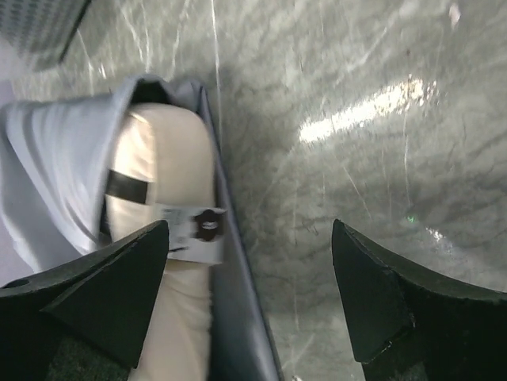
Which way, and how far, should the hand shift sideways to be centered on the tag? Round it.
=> left: 4cm
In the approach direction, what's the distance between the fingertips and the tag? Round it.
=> roughly 3cm
